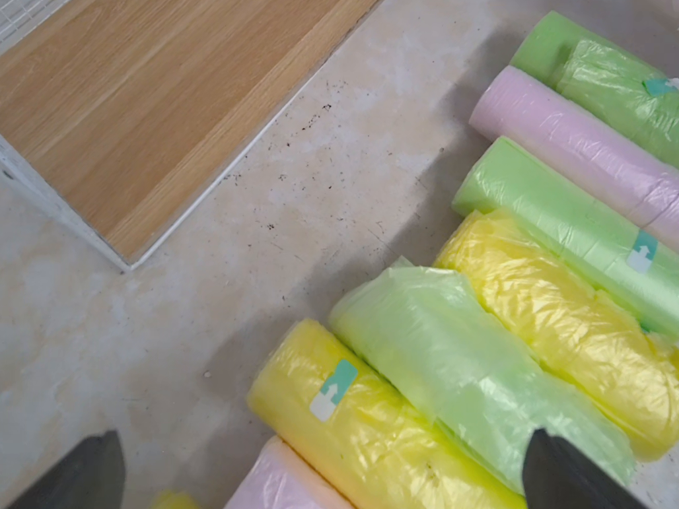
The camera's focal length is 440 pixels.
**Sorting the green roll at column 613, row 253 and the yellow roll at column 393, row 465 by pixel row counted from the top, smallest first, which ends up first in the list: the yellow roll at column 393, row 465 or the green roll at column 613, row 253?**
the green roll

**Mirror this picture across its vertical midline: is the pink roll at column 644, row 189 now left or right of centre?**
left

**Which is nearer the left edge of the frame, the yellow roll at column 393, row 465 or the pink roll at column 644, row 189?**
the yellow roll

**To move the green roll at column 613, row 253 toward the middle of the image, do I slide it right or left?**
left

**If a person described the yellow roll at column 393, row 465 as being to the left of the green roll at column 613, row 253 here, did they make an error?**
no

